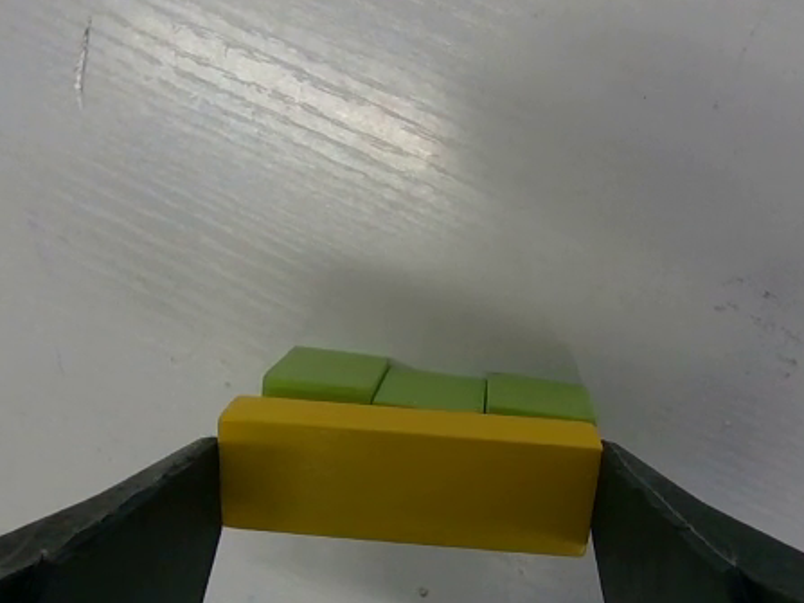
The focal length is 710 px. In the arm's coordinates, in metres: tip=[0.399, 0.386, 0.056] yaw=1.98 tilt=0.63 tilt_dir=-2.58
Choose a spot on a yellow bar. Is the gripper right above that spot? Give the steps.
Yellow bar: at (339, 470)
Where the gripper would land: (405, 458)
Gap right in the image ≈ -0.012 m
Gap up in the image ≈ 0.001 m
Image right, in the arm's axes = (cos(yaw), sin(yaw)) = (cos(1.98), sin(1.98)) = (-0.398, 0.917)
Image up, in the arm's axes = (-sin(yaw), cos(yaw)) = (-0.917, -0.398)
Move = gap right × image right + gap up × image up = -0.012 × (-0.398, 0.917) + 0.001 × (-0.917, -0.398) = (0.004, -0.011) m
New position = tip + move = (0.399, 0.386) + (0.004, -0.011) = (0.403, 0.375) m
Length of the move = √(0.004² + (-0.011)²) = 0.012 m
Lined up (within 0.02 m)? 0.012 < 0.02, so yes
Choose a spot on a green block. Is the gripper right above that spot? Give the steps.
Green block: at (312, 373)
Where the gripper would land: (405, 458)
Gap right in the image ≈ -0.024 m
Gap up in the image ≈ 0.013 m
Image right, in the arm's axes = (cos(yaw), sin(yaw)) = (cos(1.98), sin(1.98)) = (-0.398, 0.917)
Image up, in the arm's axes = (-sin(yaw), cos(yaw)) = (-0.917, -0.398)
Move = gap right × image right + gap up × image up = -0.024 × (-0.398, 0.917) + 0.013 × (-0.917, -0.398) = (-0.002, -0.027) m
New position = tip + move = (0.399, 0.386) + (-0.002, -0.027) = (0.397, 0.359) m
Length of the move = √((-0.002)² + (-0.027)²) = 0.027 m
Lined up (within 0.02 m)? 0.027 ≥ 0.02, so no
